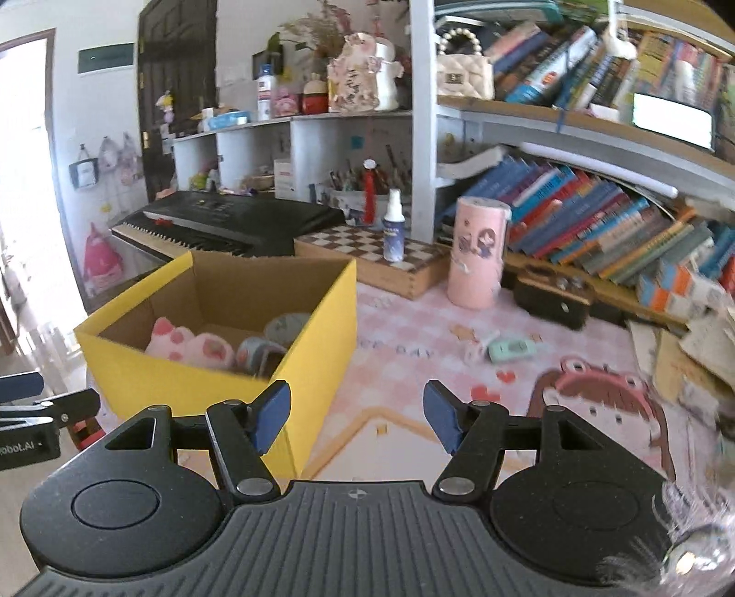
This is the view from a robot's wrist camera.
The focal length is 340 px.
farther one between the spot at pixel x=242, y=111 and the spot at pixel x=113, y=283:
The spot at pixel x=113, y=283
lens-to-spot at pixel x=250, y=50 distance:
1075 millimetres
sensor-to-spot at pixel x=602, y=266 distance:
524 millimetres
the spot at pixel x=146, y=192 camera distance:
2149 millimetres
the spot at pixel x=138, y=274 vs the spot at pixel x=238, y=189 closest:
The spot at pixel x=238, y=189
